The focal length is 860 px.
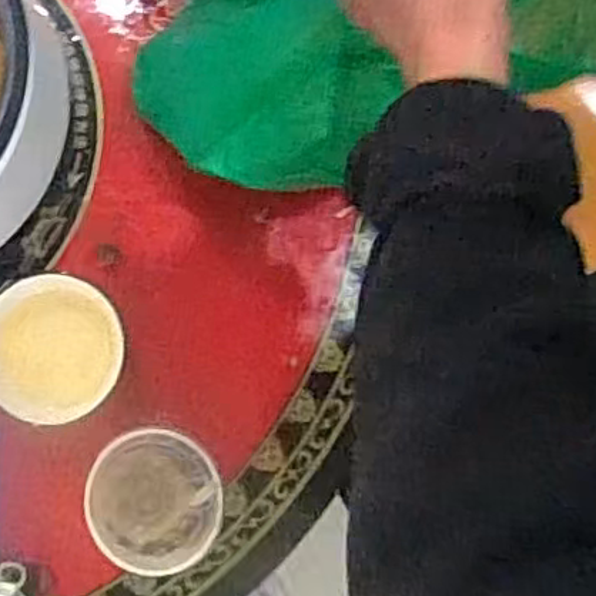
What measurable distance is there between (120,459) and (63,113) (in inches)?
11.41

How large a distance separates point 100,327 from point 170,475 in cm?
13.8

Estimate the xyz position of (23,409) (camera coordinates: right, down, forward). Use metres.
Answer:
(-0.196, 0.080, 0.606)

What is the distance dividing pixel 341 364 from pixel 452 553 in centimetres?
38.4

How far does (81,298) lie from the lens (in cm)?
64.0

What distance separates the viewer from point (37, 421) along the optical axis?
0.607 metres

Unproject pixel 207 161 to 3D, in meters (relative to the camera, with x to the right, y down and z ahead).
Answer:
(-0.063, -0.094, 0.588)

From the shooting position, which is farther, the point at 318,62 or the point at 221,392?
the point at 221,392

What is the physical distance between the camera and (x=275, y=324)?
68.7cm

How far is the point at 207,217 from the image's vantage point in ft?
2.236

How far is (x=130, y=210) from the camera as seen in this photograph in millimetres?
669

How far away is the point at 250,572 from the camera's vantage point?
0.670 meters

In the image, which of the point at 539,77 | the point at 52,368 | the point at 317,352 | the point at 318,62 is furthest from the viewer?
the point at 317,352

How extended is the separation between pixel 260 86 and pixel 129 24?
0.761ft

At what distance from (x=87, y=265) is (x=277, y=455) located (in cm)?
20.5

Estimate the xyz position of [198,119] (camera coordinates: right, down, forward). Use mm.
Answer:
(-68, -122, 574)

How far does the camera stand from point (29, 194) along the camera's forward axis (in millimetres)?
665

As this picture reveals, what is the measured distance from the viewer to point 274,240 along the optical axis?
0.688 metres

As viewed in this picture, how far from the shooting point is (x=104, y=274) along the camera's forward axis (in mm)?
667

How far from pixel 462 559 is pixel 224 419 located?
388 mm

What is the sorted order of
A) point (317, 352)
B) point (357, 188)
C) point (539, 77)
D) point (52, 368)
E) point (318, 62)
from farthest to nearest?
1. point (317, 352)
2. point (52, 368)
3. point (539, 77)
4. point (318, 62)
5. point (357, 188)

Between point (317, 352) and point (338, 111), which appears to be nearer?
point (338, 111)

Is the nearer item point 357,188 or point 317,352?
point 357,188
